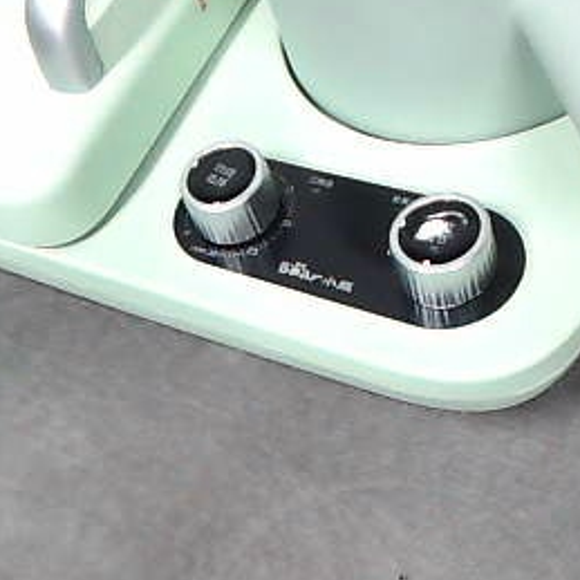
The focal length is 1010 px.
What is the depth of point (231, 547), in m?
0.378
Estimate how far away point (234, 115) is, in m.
0.399
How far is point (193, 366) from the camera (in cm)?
42.1
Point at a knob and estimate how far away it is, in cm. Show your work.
Location: (227, 189)
Edge pixels: (209, 151), (255, 241)
Size in pixels = sqrt((255 - 209)^2 + (241 - 151)^2) = 101 px
Actual size ≈ 3.7 cm
Distance from the camera = focal length * actual size / size in pixels = 1010 * 3.7 / 101 = 37.0 cm
